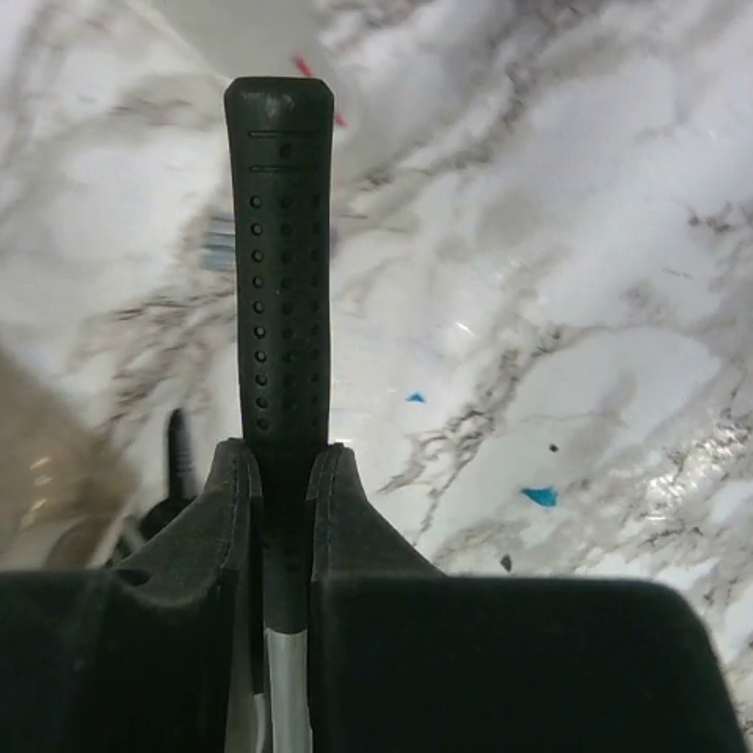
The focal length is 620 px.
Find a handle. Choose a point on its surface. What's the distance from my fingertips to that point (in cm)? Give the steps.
Where the fingertips would meet: at (296, 461), depth ~ 14.9 cm
Handle: at (280, 118), depth ~ 11.1 cm
Forward = object depth - fingertip depth = 11.1 - 14.9 = -3.8 cm
Right of the fingertips ~ -0.1 cm
Down from the fingertips ~ -6.7 cm
Total distance = sqrt(forward**2 + right**2 + down**2) = sqrt((-3.8)**2 + (-0.1)**2 + (-6.7)**2) = 7.7 cm
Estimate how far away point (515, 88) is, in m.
0.255
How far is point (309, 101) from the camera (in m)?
0.112
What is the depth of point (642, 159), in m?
0.242
